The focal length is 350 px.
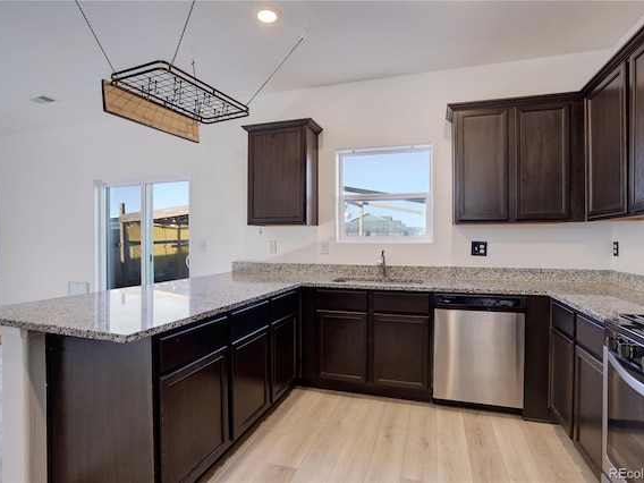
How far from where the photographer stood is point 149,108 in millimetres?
1943

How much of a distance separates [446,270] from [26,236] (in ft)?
18.0

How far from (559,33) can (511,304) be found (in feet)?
6.45

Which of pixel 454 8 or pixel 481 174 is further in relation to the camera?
pixel 481 174

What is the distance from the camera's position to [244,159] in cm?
375

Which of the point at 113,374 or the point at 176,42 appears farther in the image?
the point at 176,42

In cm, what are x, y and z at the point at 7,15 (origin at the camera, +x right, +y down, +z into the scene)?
(-208, -149, 232)

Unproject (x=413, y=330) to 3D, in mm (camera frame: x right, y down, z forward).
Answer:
(680, 663, 2645)

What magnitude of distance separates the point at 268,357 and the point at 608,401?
72.4 inches

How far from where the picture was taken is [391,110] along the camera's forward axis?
3.26 meters

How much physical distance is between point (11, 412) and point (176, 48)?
2.56 meters

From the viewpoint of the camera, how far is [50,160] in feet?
15.6

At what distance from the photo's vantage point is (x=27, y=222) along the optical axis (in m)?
4.88

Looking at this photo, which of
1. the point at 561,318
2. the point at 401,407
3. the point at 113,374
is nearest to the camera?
the point at 113,374

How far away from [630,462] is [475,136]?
2.16 meters

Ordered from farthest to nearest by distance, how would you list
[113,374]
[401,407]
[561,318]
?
[401,407], [561,318], [113,374]

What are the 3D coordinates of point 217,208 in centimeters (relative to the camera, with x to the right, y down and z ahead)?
(-115, -37, 389)

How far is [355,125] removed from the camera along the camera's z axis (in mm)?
3365

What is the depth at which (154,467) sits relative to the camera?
4.84 feet

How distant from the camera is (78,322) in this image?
4.91 ft

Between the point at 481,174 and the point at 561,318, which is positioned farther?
the point at 481,174

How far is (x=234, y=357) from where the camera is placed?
2.01 m

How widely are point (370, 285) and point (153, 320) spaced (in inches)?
63.2
